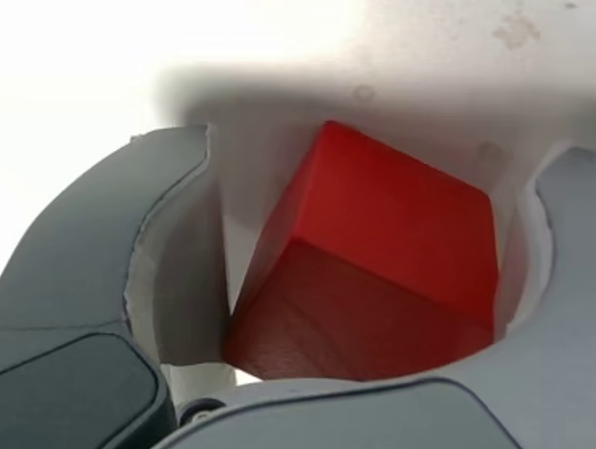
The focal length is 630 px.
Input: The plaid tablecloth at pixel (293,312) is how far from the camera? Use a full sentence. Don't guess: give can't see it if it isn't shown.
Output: can't see it
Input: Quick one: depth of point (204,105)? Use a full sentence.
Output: The depth of point (204,105) is 138mm.
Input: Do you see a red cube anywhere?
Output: Yes.
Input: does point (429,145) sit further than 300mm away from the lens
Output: No.
